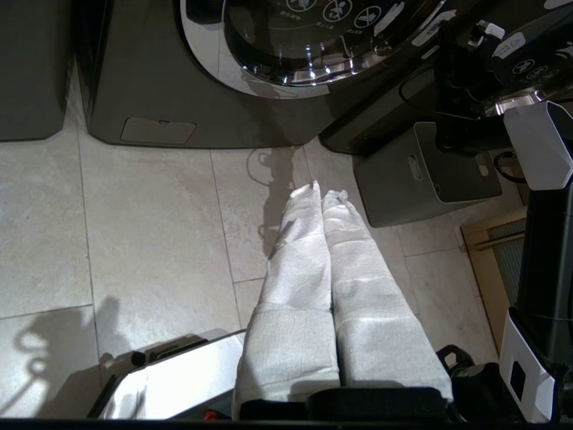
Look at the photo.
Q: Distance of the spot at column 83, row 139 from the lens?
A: ~96.1 centimeters
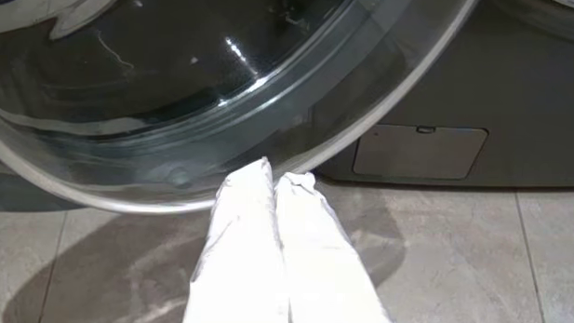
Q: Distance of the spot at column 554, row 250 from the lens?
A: ~90.7 centimeters
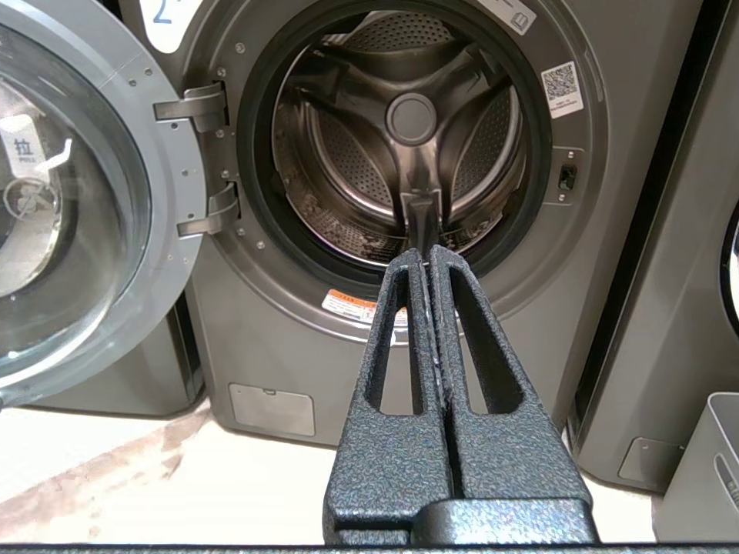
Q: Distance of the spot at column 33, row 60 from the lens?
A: ~56.1 centimeters
